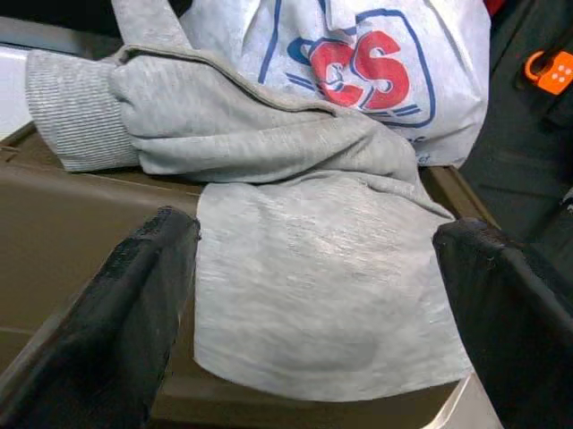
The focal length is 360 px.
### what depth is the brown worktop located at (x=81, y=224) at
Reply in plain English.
In camera coordinates, the brown worktop located at (x=81, y=224) has a depth of 9.0 in.

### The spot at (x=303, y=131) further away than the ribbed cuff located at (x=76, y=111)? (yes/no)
yes

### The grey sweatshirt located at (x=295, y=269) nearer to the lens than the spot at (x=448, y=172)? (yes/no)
yes

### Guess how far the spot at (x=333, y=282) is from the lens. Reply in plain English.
Along the camera's viewing axis, the spot at (x=333, y=282) is 8.6 in out.

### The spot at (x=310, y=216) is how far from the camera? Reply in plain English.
The distance from the camera to the spot at (x=310, y=216) is 8.9 in.

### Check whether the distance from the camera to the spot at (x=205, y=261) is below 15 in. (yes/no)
yes

